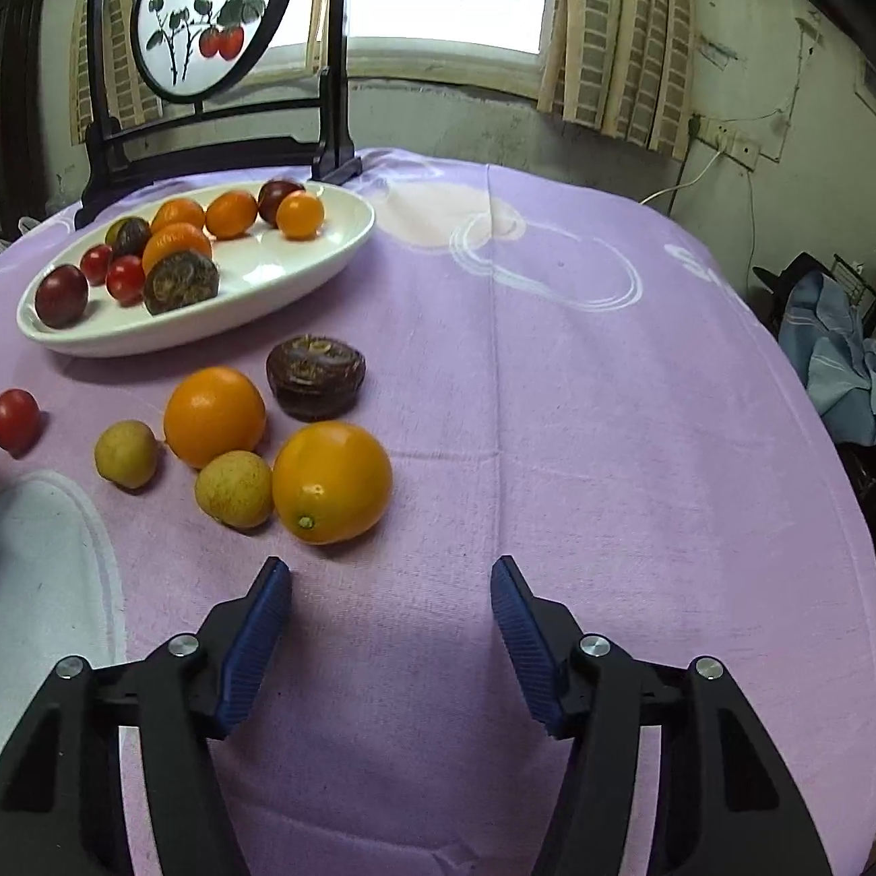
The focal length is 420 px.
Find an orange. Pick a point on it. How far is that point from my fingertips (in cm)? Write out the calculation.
Where the fingertips would meet: at (395, 573), depth ≈ 12.9 cm
Orange: at (331, 478), depth ≈ 11.5 cm
Ahead = object depth - fingertip depth = 11.5 - 12.9 = -1.4 cm
Right of the fingertips ≈ -1.8 cm
Down from the fingertips ≈ -3.1 cm
Straight-line distance = √(ahead² + right² + down²) = √((-1.4)² + (-1.8)² + (-3.1)²) = 3.8 cm
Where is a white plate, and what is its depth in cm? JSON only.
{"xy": [264, 269], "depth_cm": 24.0}
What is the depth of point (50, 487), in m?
0.138
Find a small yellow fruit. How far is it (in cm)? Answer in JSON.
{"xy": [234, 484], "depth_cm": 12.3}
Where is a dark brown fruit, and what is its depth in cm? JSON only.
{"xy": [313, 375], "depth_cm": 15.7}
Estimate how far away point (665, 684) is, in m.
0.060
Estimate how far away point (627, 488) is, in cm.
14.7
